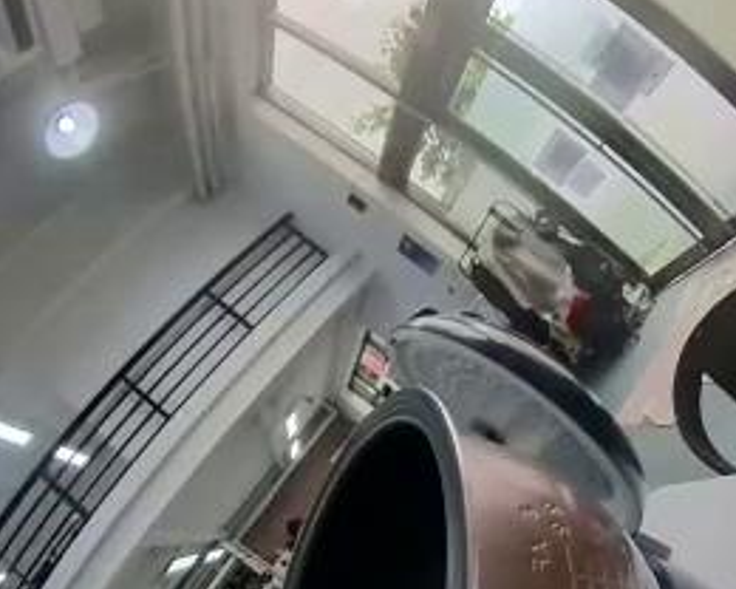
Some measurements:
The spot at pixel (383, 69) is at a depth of 670 cm.
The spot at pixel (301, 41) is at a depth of 727 cm.
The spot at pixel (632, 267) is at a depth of 556 cm.
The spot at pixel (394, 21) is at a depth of 600 cm.
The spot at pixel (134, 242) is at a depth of 952 cm.
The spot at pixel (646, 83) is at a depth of 410 cm.
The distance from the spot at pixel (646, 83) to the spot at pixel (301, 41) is 549 cm.
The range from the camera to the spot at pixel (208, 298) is 910 cm.
